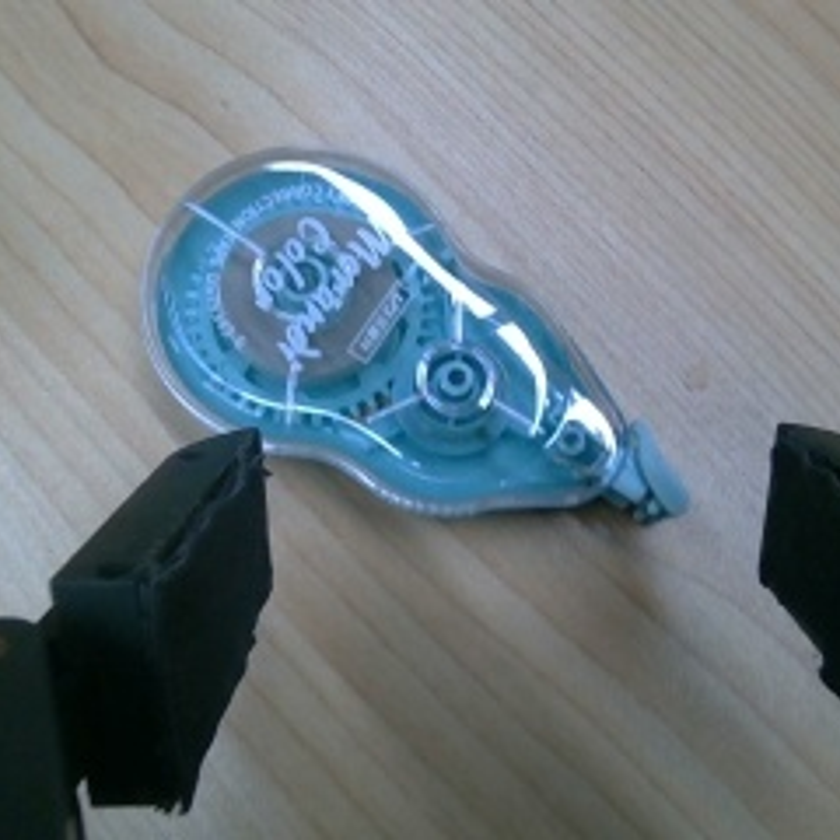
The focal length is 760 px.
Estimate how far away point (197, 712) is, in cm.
7.2
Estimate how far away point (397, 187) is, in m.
0.126
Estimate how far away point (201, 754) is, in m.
0.072
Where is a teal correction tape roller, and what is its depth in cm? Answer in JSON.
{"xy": [390, 344], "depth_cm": 11.9}
